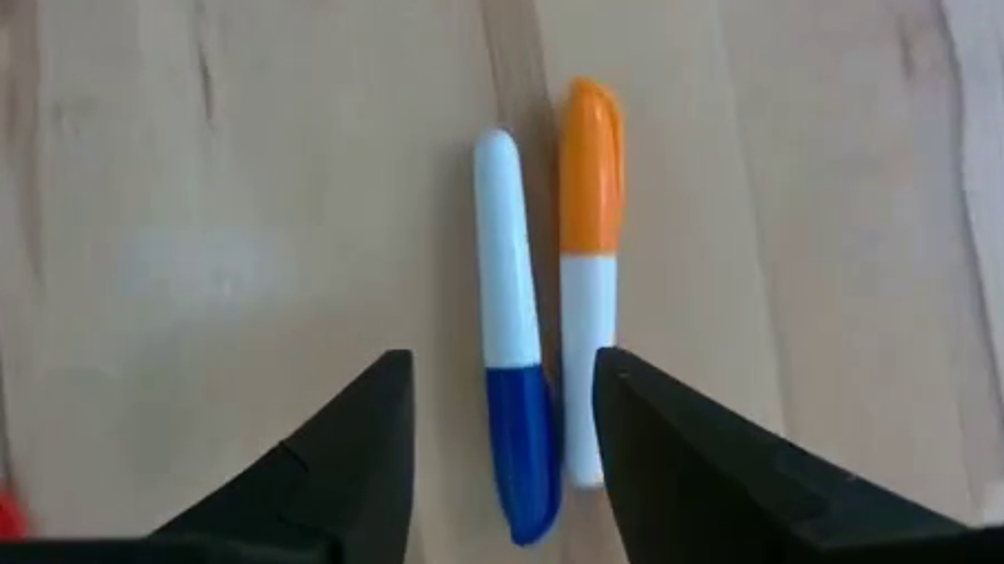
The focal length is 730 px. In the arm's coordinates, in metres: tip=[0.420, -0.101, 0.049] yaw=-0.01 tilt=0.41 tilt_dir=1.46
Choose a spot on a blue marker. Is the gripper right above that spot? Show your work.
Blue marker: pixel (507, 392)
Spot straight below the gripper: (488, 366)
Offset right in the image ≈ 0.004 m
Offset up in the image ≈ -0.006 m
Image right, in the arm's axes = (cos(yaw), sin(yaw)) = (cos(-0.01), sin(-0.01)) = (1.000, -0.010)
Image up, in the arm's axes = (-sin(yaw), cos(yaw)) = (0.010, 1.000)
Move = offset right * image right + offset up * image up = 0.004 * (1.000, -0.010) + (-0.006) * (0.010, 1.000) = (0.004, -0.006) m
New position = tip + move = (0.420, -0.101) + (0.004, -0.006) = (0.424, -0.107) m
Distance to move = sqrt(0.004^2 + (-0.006)^2) = 0.007 m
Lined up (within 0.02 m)? 0.007 < 0.02, so yes
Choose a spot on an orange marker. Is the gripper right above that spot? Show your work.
Orange marker: pixel (587, 259)
Spot straight below the gripper: (488, 366)
Offset right in the image ≈ 0.021 m
Offset up in the image ≈ 0.023 m
Image right, in the arm's axes = (cos(yaw), sin(yaw)) = (cos(-0.01), sin(-0.01)) = (1.000, -0.010)
Image up, in the arm's axes = (-sin(yaw), cos(yaw)) = (0.010, 1.000)
Move = offset right * image right + offset up * image up = 0.021 * (1.000, -0.010) + 0.023 * (0.010, 1.000) = (0.021, 0.023) m
New position = tip + move = (0.420, -0.101) + (0.021, 0.023) = (0.441, -0.078) m
Distance to move = sqrt(0.021^2 + 0.023^2) = 0.031 m
Lined up (within 0.02 m)? 0.031 >= 0.02, so no
